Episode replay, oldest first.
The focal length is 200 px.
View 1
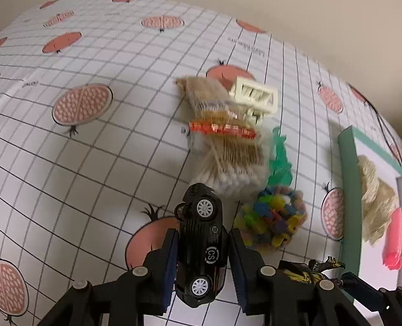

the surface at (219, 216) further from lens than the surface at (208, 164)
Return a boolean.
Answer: false
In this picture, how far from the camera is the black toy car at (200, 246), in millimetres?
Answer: about 99 mm
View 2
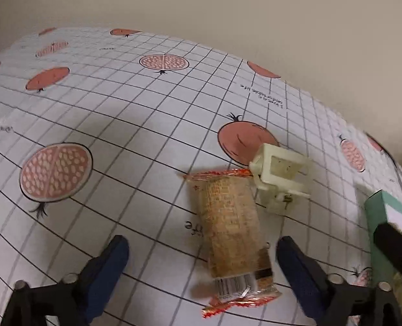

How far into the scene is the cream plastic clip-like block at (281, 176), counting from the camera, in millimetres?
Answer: about 154 mm
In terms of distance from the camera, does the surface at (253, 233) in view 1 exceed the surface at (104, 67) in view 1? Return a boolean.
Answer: false
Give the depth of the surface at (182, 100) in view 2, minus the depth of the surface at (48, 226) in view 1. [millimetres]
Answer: 85 mm
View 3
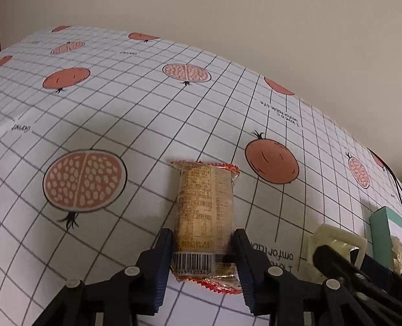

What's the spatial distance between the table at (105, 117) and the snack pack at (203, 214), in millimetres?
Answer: about 142 mm
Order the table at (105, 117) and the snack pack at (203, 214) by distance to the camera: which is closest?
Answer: the snack pack
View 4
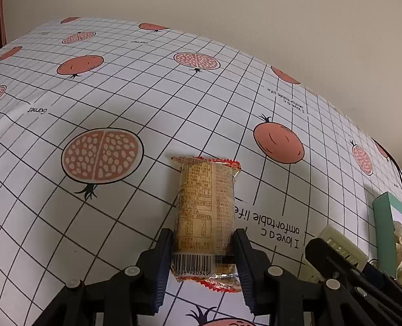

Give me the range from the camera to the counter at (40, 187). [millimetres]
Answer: about 120 mm
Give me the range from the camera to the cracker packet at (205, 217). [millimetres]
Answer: about 115 mm
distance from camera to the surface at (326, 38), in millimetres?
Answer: about 283 mm
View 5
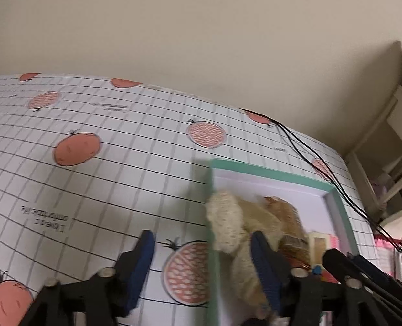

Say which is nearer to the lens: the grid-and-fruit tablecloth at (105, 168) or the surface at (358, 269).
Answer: the surface at (358, 269)
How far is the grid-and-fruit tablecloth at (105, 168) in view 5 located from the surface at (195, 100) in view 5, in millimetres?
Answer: about 235 mm
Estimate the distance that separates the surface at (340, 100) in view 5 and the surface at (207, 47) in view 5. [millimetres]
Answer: about 354 mm
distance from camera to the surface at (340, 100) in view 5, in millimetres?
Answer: about 404 mm
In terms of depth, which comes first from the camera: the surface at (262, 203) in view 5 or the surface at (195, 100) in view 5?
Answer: the surface at (262, 203) in view 5
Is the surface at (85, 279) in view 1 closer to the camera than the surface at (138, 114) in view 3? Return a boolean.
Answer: true
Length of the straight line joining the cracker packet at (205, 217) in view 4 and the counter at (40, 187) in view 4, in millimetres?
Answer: about 132 mm
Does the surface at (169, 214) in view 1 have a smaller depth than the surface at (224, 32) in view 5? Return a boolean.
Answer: true
